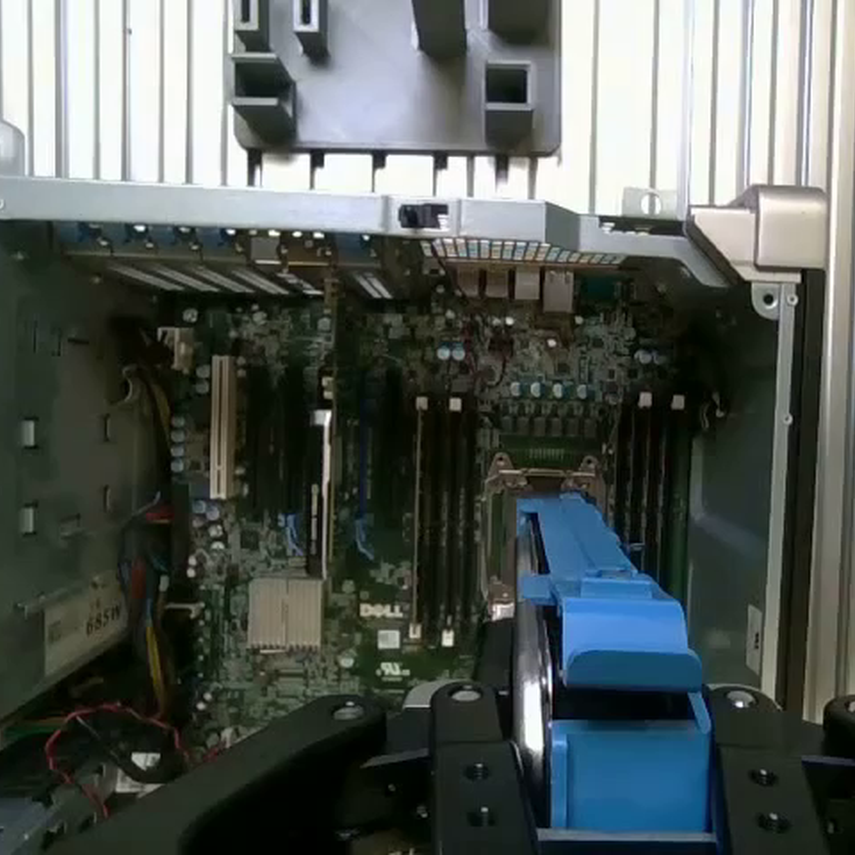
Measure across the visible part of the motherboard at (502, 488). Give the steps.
Actual span ≈ 31.9 cm
Opposite edges: (175, 523), (685, 470)
Span in the image = √((685 − 175)² + (523 − 470)²) = 513 px
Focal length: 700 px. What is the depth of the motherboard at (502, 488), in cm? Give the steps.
Depth = focal length × actual span / span in the image = 700 × 31.9 / 513 = 43.5 cm
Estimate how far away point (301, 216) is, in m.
0.28
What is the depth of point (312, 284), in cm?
37.9
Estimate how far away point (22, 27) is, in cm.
43.2
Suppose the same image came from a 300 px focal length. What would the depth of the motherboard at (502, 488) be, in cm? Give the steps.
Depth = focal length × actual span / span in the image = 300 × 31.9 / 513 = 18.7 cm
